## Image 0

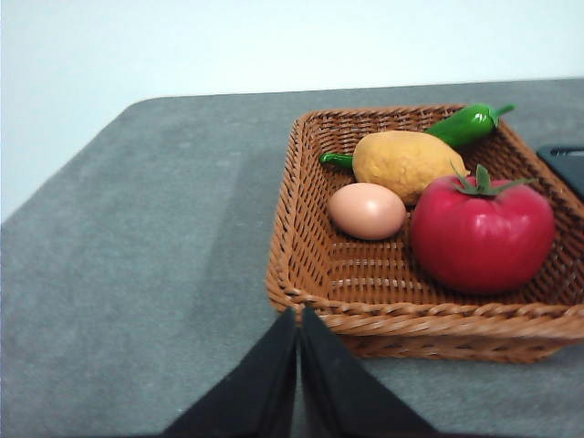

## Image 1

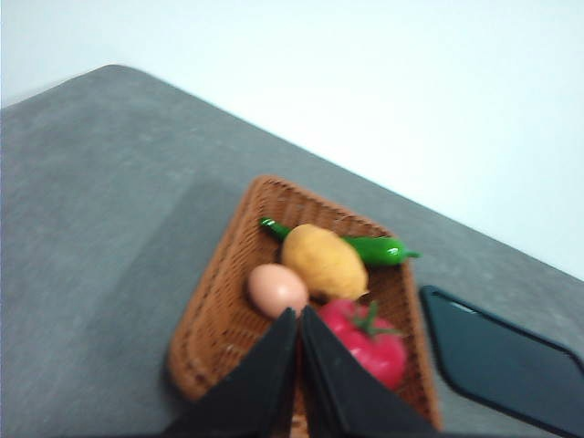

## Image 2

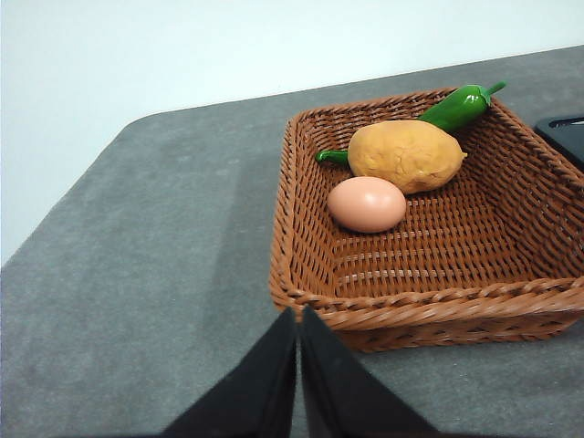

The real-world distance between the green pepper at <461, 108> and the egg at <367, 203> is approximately 14 centimetres.
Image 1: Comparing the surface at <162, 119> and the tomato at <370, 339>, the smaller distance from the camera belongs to the tomato at <370, 339>.
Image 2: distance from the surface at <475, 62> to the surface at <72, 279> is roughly 67 centimetres
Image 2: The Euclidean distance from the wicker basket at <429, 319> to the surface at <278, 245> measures 10 centimetres.
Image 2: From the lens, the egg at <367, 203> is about 30 centimetres away.
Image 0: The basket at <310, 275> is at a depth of 27 centimetres.
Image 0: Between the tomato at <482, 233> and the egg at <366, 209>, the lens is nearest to the tomato.
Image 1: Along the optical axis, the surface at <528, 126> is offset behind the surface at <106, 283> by 38 centimetres.
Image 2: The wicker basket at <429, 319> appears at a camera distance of 19 centimetres.
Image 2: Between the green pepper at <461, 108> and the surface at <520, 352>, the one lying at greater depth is the green pepper at <461, 108>.
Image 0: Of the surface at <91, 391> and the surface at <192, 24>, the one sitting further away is the surface at <192, 24>.
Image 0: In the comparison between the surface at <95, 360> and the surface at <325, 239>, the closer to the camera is the surface at <95, 360>.
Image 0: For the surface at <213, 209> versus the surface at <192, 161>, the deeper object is the surface at <192, 161>.
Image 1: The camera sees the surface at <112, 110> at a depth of 57 centimetres.
